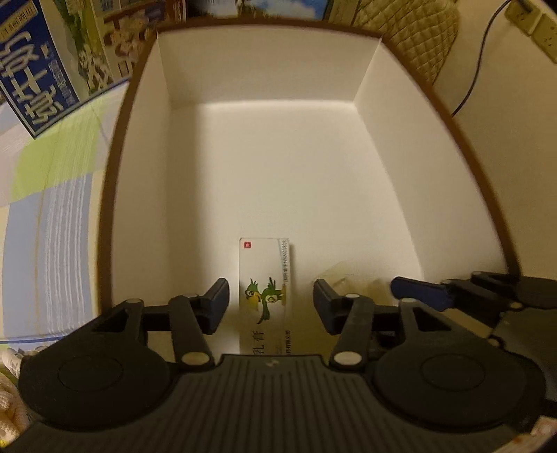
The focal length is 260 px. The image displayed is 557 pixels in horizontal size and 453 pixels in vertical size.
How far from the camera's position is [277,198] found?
25.2 cm

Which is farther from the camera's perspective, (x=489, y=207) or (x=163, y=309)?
(x=489, y=207)

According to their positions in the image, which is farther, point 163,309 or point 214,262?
point 214,262

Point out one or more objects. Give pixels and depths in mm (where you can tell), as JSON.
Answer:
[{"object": "checked cloth", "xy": [45, 208]}, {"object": "green parrot", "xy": [264, 296], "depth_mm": 186}, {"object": "blurred holder", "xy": [348, 282], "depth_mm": 224}, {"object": "wall outlet", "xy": [532, 24]}]

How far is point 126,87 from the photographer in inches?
11.75

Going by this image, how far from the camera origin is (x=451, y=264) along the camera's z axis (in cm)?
19.3

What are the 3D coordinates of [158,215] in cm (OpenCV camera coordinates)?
(-9.4, -0.5, 20.1)

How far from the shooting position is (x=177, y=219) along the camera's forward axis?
0.23 m

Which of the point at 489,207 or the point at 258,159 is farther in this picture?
the point at 258,159

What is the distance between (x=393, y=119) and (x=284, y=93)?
138 mm

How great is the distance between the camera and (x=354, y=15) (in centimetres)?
36.1

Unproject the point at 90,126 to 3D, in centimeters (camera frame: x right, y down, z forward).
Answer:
(-24.1, -12.6, 26.5)

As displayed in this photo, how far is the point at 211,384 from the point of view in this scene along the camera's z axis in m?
0.05

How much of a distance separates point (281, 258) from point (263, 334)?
6.0cm

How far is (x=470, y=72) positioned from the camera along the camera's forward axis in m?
0.43

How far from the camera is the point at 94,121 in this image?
269 mm

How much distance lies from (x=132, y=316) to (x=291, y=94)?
1.012ft

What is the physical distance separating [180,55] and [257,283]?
9.29 inches
